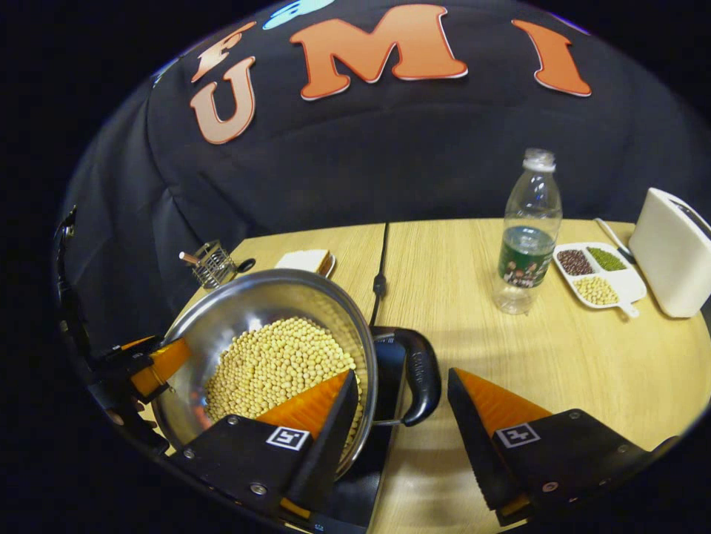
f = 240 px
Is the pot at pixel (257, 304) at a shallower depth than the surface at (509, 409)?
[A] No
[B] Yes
[A] No
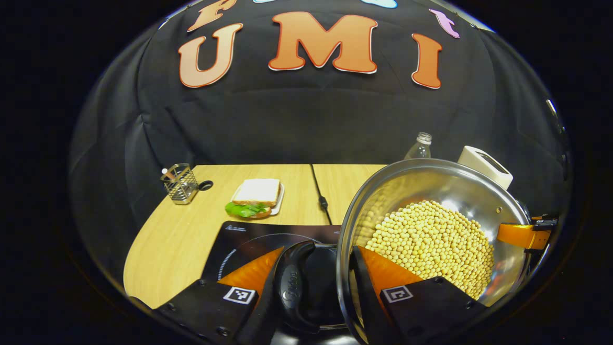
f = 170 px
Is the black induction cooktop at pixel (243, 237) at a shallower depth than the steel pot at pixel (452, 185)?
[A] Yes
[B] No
[B] No
